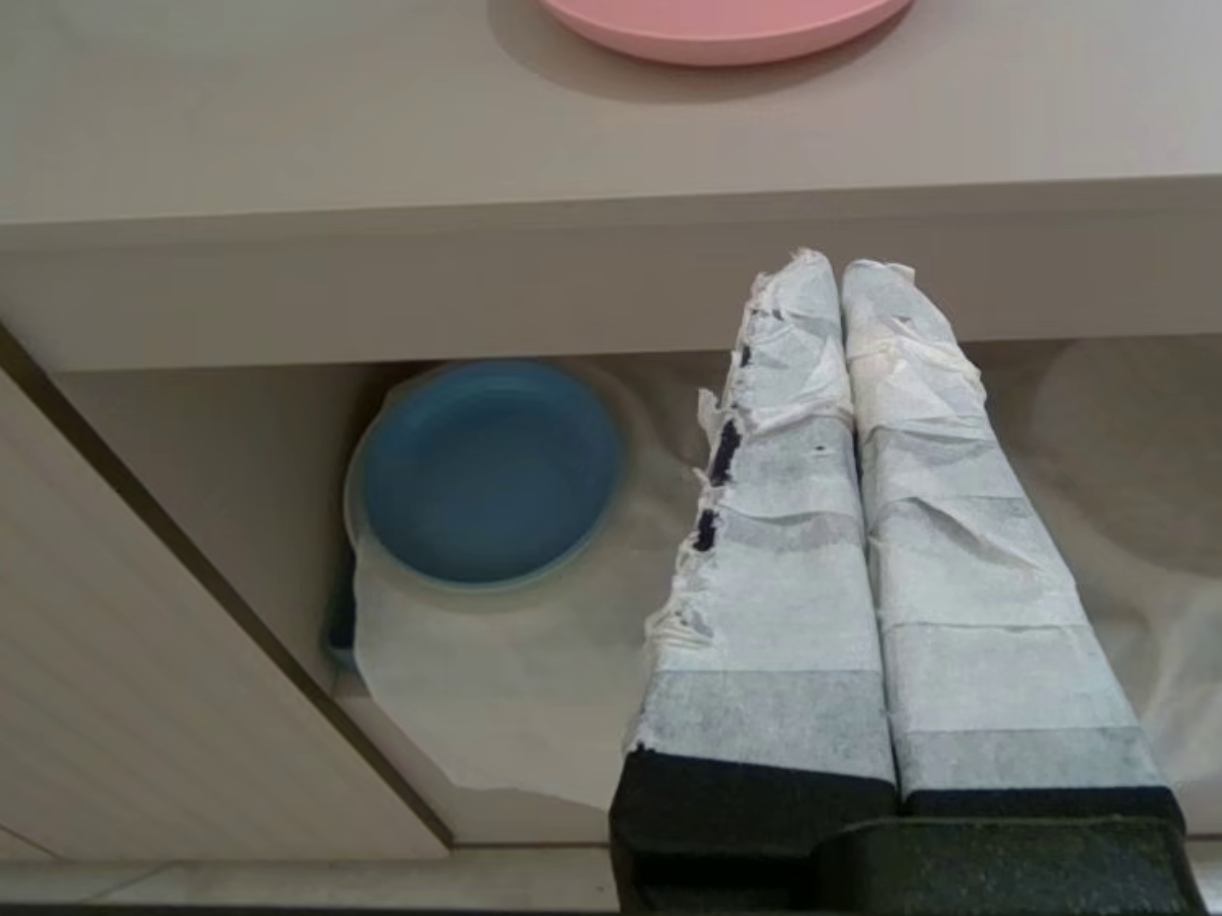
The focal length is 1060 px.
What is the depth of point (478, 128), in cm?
43.4
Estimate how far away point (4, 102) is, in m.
0.470
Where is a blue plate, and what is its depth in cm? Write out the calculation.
Pixel: (496, 449)
Endpoints: (363, 475), (620, 475)
Span in the image = 620 − 363 = 257 px
Real span ≈ 19.9 cm
Distance from the camera = focal length × real span ÷ span in the image = 1060 × 19.9 ÷ 257 = 82.1 cm
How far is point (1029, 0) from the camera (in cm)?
47.6
